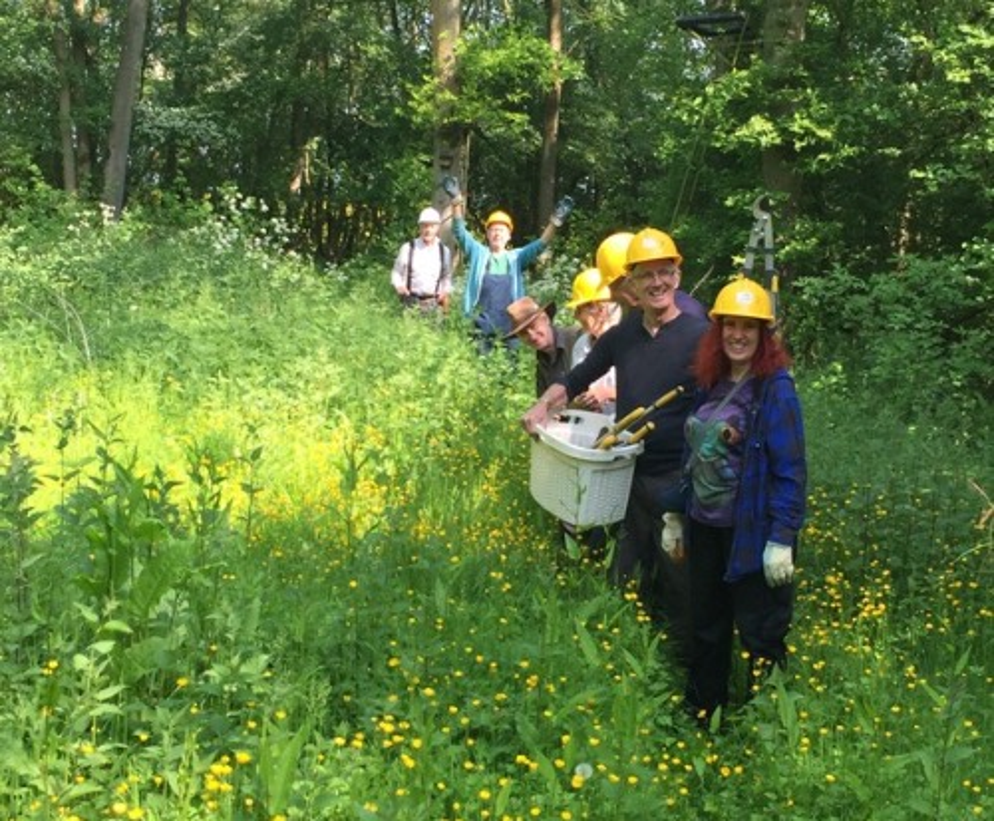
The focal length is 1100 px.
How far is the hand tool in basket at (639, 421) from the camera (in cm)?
444.9
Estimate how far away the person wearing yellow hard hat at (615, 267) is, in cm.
513.3
